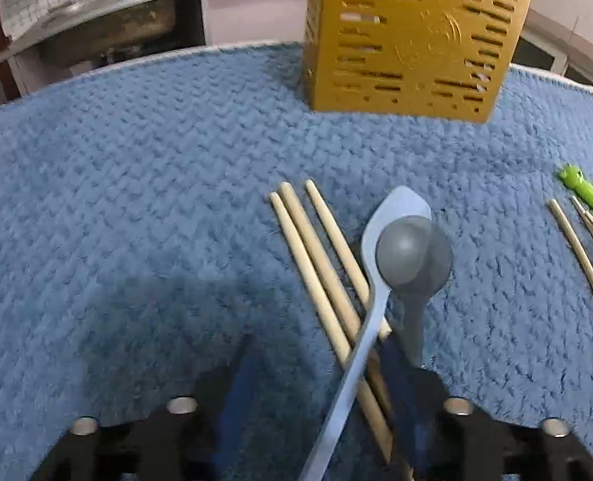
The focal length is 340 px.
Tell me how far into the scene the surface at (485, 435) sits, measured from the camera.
2.3 inches

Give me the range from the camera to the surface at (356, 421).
4.4 inches

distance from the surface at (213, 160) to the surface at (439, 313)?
6.0 inches

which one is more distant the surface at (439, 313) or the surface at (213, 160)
the surface at (213, 160)

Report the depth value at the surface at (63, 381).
4.5 inches

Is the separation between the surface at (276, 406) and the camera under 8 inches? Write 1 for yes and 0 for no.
1

